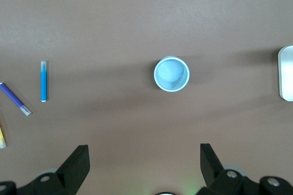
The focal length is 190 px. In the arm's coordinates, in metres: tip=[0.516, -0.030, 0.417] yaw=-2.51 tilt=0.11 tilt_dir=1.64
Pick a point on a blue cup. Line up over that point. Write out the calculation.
Blue cup: pixel (171, 73)
Spot straight below the gripper: (160, 69)
Gap right in the image ≈ 0.033 m
Gap up in the image ≈ -0.013 m
Image right, in the arm's axes = (cos(yaw), sin(yaw)) = (cos(-2.51), sin(-2.51)) = (-0.807, -0.590)
Image up, in the arm's axes = (-sin(yaw), cos(yaw)) = (0.590, -0.807)
Move = gap right · image right + gap up · image up = 0.033 · (-0.807, -0.590) + (-0.013) · (0.590, -0.807) = (-0.034, -0.009) m
Target = tip + move = (0.516, -0.030) + (-0.034, -0.009) = (0.482, -0.039) m
Length of the move = √((-0.034)² + (-0.009)²) = 0.035 m
Already lined up (within 0.02 m)? 0.035 ≥ 0.02, so no
